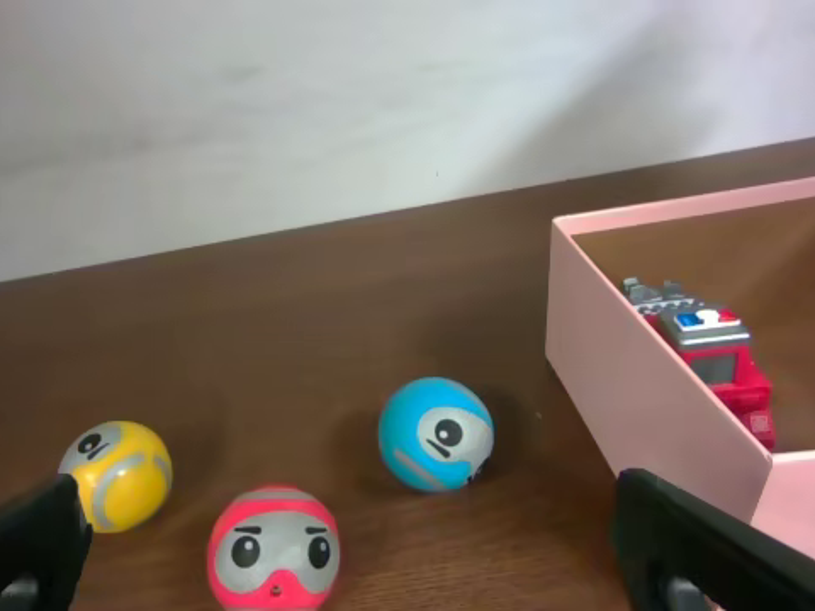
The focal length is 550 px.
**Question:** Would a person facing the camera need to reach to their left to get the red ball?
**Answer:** No

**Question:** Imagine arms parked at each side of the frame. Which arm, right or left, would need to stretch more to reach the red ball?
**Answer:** Right

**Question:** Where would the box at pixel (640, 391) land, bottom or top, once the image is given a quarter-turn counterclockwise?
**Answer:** Top

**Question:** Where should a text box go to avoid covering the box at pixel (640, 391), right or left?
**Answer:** Left

